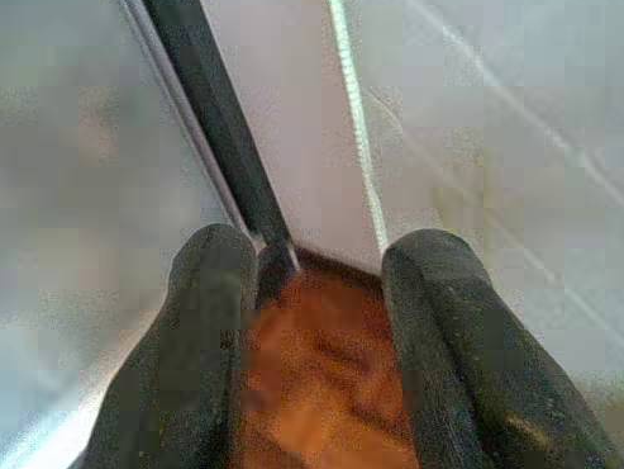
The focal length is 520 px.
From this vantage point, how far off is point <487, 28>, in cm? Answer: Roughly 34.1 cm.
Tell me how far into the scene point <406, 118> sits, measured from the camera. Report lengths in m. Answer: Roughly 0.439 m from the viewpoint.
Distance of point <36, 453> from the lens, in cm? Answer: 75.8 cm.
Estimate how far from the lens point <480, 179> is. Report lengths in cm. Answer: Maybe 43.5 cm.
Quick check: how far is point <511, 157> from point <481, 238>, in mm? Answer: Straight line: 104 mm.
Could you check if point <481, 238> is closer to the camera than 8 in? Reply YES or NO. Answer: NO.
